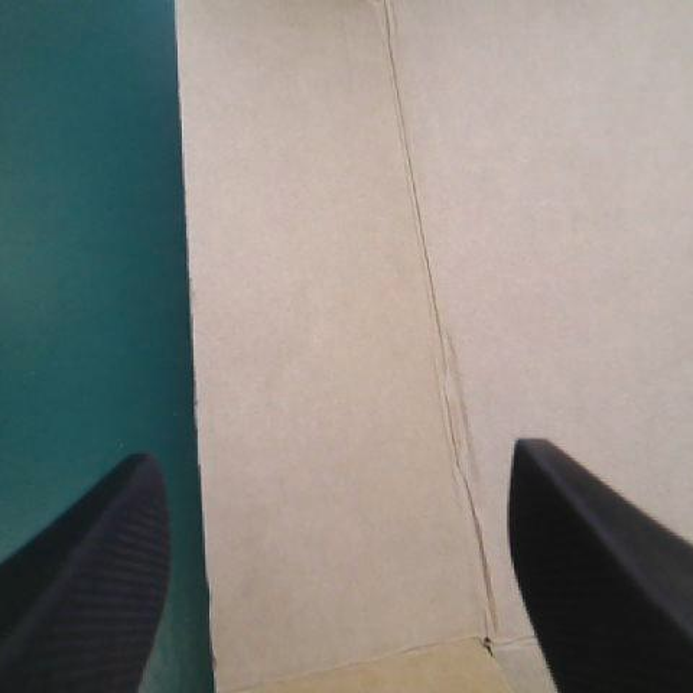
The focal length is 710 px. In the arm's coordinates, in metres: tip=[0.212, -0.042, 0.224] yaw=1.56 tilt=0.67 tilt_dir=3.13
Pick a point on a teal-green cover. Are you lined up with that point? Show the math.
Teal-green cover: pixel (32, 309)
Spot straight below the gripper: (335, 519)
Offset right in the picture ~ -0.128 m
Offset up in the picture ~ 0.091 m
Picture right, in the arm's axes = (cos(yaw), sin(yaw)) = (cos(1.56), sin(1.56)) = (0.011, 1.000)
Picture up, in the arm's axes = (-sin(yaw), cos(yaw)) = (-1.000, 0.011)
Move = offset right * picture right + offset up * picture up = -0.128 * (0.011, 1.000) + 0.091 * (-1.000, 0.011) = (-0.092, -0.127) m
New position = tip + move = (0.212, -0.042) + (-0.092, -0.127) = (0.120, -0.169) m
Length of the move = sqrt((-0.092)**2 + (-0.127)**2) = 0.157 m
Lined up (within 0.02 m)? 0.157 >= 0.02, so no
